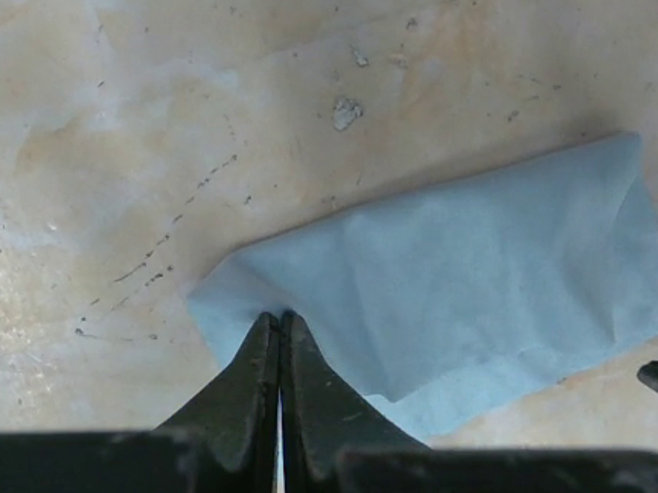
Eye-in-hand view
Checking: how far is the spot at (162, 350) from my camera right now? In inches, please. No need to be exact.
around 7 inches
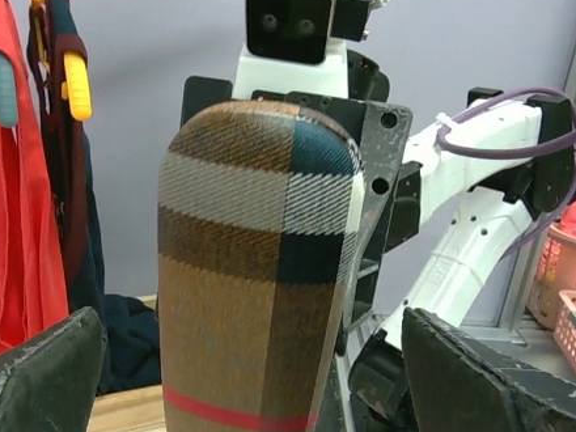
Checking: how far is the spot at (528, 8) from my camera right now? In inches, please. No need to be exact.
around 28 inches
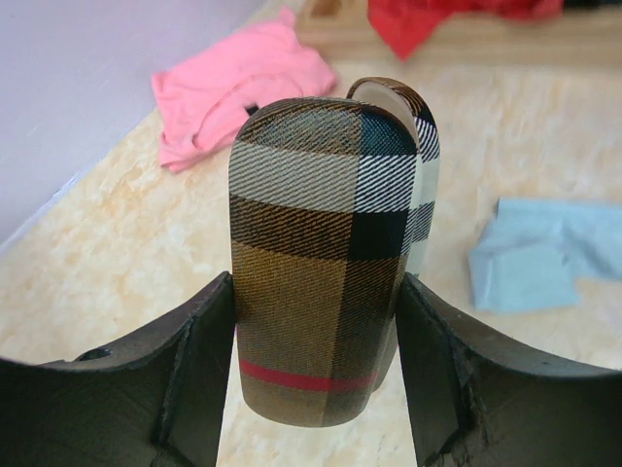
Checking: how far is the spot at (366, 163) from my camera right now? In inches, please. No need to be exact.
around 4 inches
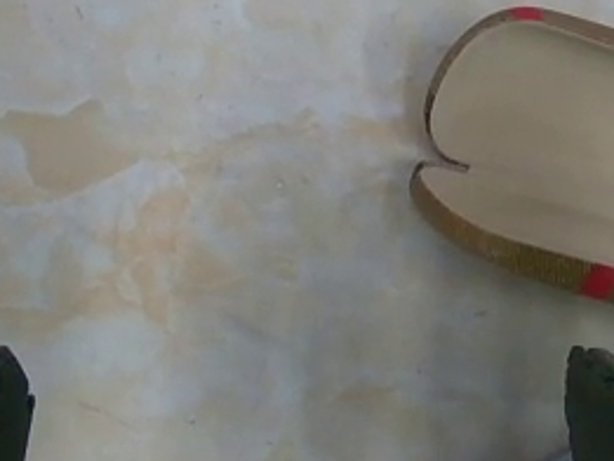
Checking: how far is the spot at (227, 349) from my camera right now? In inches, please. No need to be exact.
around 11 inches
